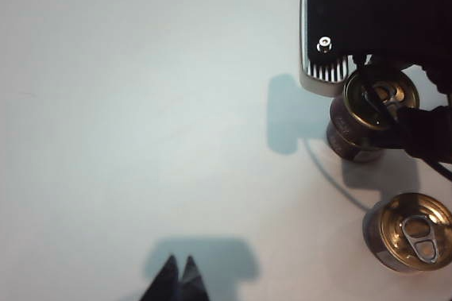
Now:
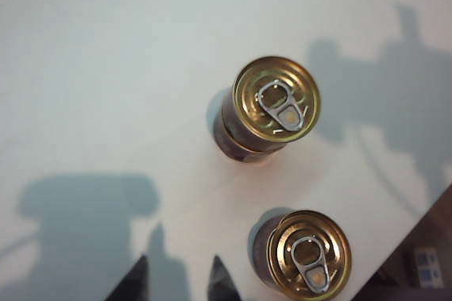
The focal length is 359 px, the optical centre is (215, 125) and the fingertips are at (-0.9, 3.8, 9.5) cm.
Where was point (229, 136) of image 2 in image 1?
[339, 133]
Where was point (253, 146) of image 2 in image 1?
[361, 139]
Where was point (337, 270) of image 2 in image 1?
[446, 245]
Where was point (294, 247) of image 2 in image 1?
[404, 223]
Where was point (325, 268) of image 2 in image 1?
[433, 243]
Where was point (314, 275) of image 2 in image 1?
[423, 248]
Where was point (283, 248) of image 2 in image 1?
[395, 225]
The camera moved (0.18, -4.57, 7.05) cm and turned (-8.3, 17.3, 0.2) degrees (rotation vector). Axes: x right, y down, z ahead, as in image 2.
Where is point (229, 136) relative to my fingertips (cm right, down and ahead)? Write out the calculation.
In image 1: (339, 133)
Lens distortion: small
With the camera's turn undone = (339, 133) rotated by (8.3, -17.3, -0.2) degrees = (226, 81)
Disparity in y = 81 - 136 = -55 px
Pixels from centre = 81 - 125 = -44 px
Depth = (focal length * move down - pixels from centre * move ahead) / disparity = (359 * (-4.57) - (-44) * 7.05) / (-55) = (-1640.63 - (-310.2)) / (-55) = -1330.43 / (-55) = 24.2 cm
Right of the camera = (x - centre x) * depth / focal length = (229 - 215) * 24.2 / 359 = 0.9 cm
Down from the camera = (y - centre y) * depth / focal length = (136 - 125) * 24.2 / 359 = 0.7 cm
From the fingertips = (right, down, depth) - fingertips = (0.9, 0.7, 24.2) - (-0.9, 3.8, 9.5) = (1.8, -3.1, 14.7) cm
Between the fingers? no
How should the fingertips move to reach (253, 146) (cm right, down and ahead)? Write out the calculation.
In image 1: (361, 139)
Lens distortion: small
With the camera's turn undone = (361, 139) rotated by (8.3, -17.3, -0.2) degrees = (246, 87)
Disparity in y = 87 - 146 = -59 px
Pixels from centre = 87 - 125 = -38 px
Depth = (focal length * move down - pixels from centre * move ahead) / disparity = (359 * (-4.57) - (-38) * 7.05) / (-59) = (-1640.63 - (-267.9)) / (-59) = -1372.73 / (-59) = 23.3 cm
Right of the camera = (x - centre x) * depth / focal length = (253 - 215) * 23.3 / 359 = 2.5 cm
Down from the camera = (y - centre y) * depth / focal length = (146 - 125) * 23.3 / 359 = 1.4 cm
From the fingertips = (right, down, depth) - fingertips = (2.5, 1.4, 23.3) - (-0.9, 3.8, 9.5) = (3.4, -2.4, 13.8) cm
Between the fingers? no
